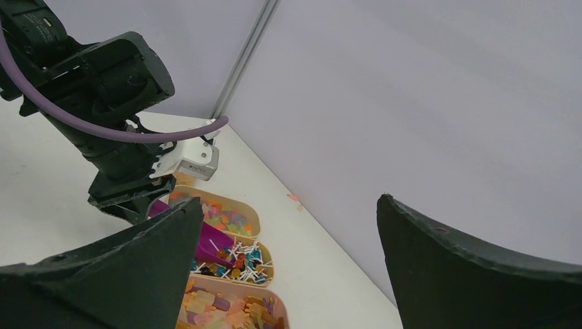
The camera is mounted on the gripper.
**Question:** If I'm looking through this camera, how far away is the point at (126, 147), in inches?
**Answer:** 12.7 in

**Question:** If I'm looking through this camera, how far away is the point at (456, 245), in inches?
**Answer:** 3.3 in

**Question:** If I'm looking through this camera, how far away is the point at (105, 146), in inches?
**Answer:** 12.2 in

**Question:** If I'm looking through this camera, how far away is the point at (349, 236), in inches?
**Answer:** 30.3 in

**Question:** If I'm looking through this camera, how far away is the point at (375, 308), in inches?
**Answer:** 25.7 in

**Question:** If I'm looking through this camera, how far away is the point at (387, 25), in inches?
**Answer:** 27.4 in

